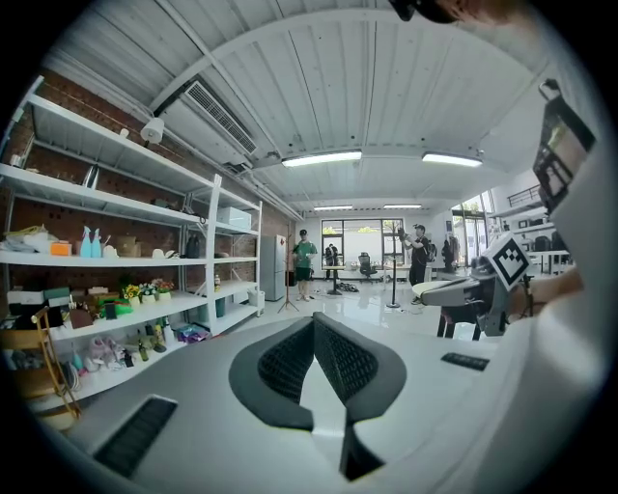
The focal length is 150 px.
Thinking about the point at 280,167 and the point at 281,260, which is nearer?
the point at 280,167

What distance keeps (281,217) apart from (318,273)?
2.70 metres

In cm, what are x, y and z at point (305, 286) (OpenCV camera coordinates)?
(-11.7, 94.0, 333.2)

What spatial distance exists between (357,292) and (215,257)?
11.980 ft

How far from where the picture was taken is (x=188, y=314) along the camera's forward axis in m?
1.51

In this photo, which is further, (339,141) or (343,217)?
(343,217)

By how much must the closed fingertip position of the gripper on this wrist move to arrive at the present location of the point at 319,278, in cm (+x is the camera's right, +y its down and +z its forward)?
(34.3, 129.1, 581.7)

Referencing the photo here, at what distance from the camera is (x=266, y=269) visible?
124.87 inches

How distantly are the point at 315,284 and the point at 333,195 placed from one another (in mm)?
2999

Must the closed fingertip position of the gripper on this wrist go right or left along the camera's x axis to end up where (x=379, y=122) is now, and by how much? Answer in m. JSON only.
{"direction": "right", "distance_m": 0.946}

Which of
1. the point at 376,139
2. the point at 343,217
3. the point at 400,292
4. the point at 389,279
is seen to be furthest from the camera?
the point at 343,217

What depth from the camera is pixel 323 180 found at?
11.242 feet

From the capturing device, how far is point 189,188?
55.36 inches

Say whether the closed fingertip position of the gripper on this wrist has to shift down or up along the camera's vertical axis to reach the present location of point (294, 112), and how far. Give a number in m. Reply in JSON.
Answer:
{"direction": "up", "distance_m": 1.775}

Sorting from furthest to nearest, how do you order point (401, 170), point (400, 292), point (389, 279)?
point (389, 279)
point (400, 292)
point (401, 170)

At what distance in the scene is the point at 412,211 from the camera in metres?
5.25

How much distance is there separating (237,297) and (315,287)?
265.9 cm

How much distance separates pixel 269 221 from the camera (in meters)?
4.05

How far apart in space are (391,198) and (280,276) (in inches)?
145.37

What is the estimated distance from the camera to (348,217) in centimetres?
588.8

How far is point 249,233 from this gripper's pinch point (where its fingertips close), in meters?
2.23

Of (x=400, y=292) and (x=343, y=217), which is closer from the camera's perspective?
(x=400, y=292)

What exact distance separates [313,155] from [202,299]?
2.26 meters

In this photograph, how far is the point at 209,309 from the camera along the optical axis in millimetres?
1321

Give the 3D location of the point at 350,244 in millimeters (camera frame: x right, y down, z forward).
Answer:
(1615, -54, 5867)

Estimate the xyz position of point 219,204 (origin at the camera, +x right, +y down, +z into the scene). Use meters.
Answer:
(-1.411, -0.652, 2.011)

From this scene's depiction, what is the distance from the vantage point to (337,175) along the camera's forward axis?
10.249 feet
